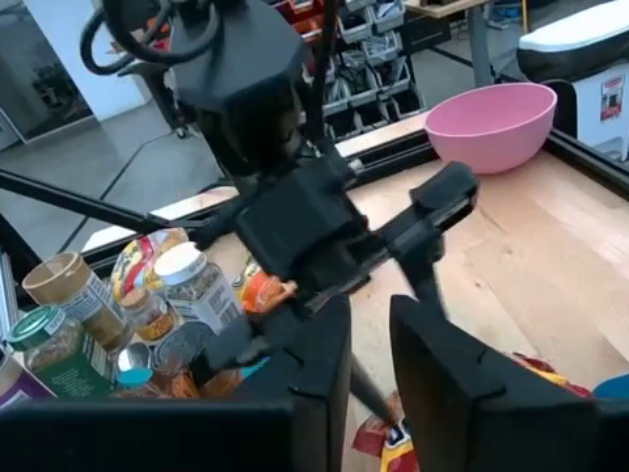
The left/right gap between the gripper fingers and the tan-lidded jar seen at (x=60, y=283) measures 0.27 meters left.
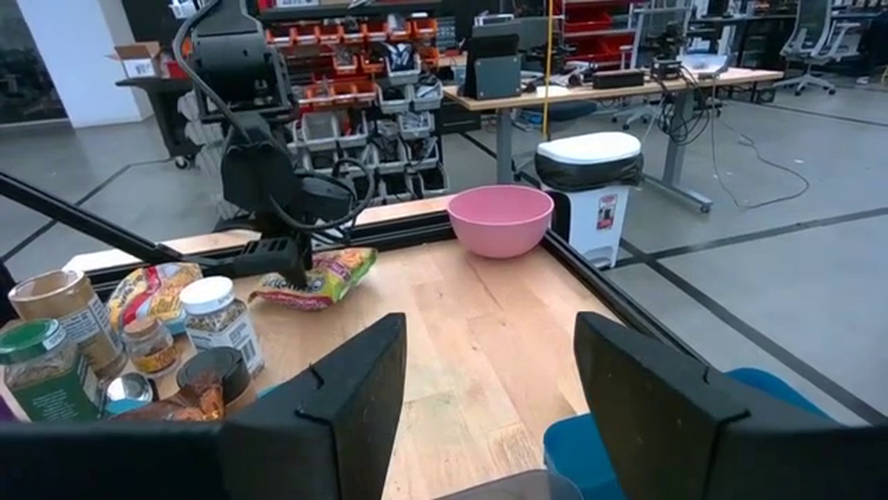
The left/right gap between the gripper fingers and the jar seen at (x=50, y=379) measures 0.33 meters left.
